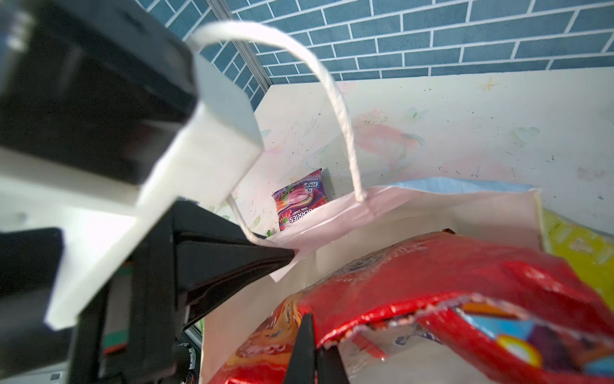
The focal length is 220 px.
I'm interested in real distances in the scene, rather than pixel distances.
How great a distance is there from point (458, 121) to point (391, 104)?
15.4 centimetres

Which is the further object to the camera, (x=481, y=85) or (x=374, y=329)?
(x=481, y=85)

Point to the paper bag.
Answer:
(415, 213)

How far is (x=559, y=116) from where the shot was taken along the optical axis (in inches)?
14.91

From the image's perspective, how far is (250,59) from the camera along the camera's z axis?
0.749 metres

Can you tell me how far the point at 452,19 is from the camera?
43.8 cm

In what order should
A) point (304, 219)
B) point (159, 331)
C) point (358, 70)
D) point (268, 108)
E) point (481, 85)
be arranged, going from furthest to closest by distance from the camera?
point (268, 108) → point (358, 70) → point (481, 85) → point (304, 219) → point (159, 331)

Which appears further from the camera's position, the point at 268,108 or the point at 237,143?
the point at 268,108

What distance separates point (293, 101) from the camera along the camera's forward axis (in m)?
0.701

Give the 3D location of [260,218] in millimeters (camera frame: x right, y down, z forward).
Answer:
(-128, 41, 542)

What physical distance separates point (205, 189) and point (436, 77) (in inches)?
24.76

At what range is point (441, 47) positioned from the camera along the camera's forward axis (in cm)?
48.8

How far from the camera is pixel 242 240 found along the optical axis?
12.4cm

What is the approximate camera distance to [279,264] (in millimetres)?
149

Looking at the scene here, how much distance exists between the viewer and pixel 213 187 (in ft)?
0.200

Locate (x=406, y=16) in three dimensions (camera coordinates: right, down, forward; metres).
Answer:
(0.205, -0.374, 0.466)

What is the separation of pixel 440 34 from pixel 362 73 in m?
0.210
